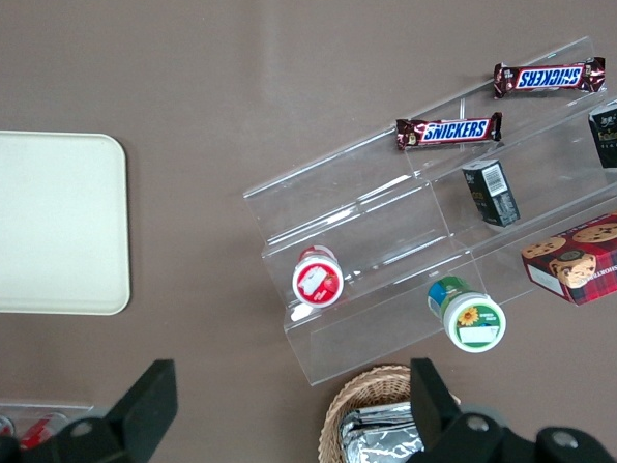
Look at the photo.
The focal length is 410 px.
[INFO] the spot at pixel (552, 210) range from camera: 22.0 in
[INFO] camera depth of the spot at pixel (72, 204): 23.5 in
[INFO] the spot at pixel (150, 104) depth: 22.4 in
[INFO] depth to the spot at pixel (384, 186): 22.4 in
